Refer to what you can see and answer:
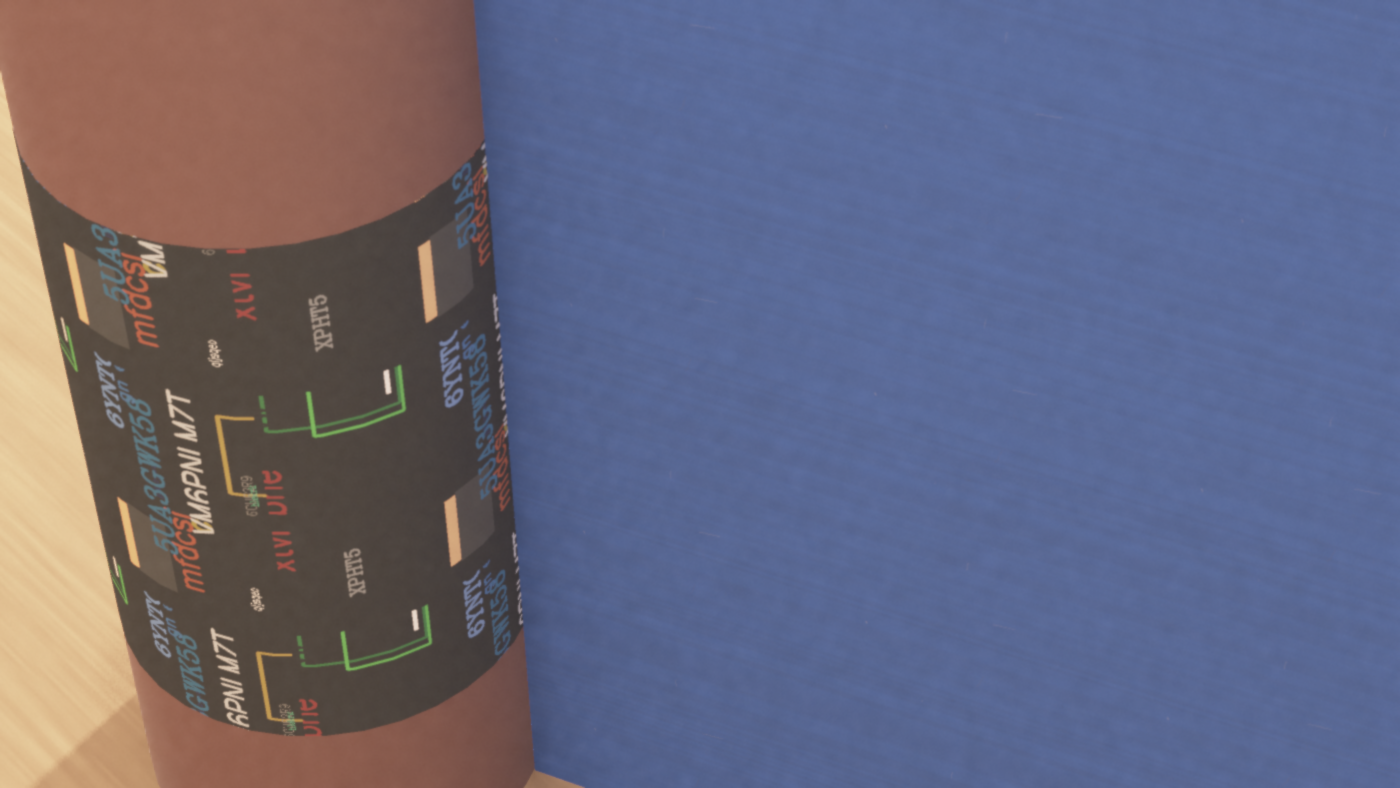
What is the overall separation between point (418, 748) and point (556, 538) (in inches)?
1.82

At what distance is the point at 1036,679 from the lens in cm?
47.3

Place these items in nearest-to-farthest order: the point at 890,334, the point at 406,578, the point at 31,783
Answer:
1. the point at 890,334
2. the point at 406,578
3. the point at 31,783

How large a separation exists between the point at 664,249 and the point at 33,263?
0.256m

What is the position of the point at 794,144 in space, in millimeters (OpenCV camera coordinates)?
(14, -36, 420)

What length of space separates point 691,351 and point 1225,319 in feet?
0.294

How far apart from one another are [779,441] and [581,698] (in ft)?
0.290

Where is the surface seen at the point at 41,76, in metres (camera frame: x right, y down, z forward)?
(-0.094, -0.045, 0.419)

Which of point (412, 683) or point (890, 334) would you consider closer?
point (890, 334)

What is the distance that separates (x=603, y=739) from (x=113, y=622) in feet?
0.357

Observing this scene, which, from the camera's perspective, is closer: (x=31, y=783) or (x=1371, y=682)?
(x=1371, y=682)

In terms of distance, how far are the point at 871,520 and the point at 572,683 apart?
0.281 ft

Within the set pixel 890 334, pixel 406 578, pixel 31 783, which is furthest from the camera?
pixel 31 783

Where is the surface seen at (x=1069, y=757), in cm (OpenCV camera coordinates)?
(6.1, 6.0, 48.2)

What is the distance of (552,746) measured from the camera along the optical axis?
0.542 meters

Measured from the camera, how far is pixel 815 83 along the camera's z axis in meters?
0.411

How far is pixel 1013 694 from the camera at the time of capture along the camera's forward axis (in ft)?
1.568

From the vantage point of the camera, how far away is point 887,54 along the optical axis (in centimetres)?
40.2

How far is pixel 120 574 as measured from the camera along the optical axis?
1.641 feet

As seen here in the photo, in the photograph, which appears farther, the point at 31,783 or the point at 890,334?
the point at 31,783

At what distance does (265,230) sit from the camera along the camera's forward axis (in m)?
0.427

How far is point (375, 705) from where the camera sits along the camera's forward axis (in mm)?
501

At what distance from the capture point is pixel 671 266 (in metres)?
0.447
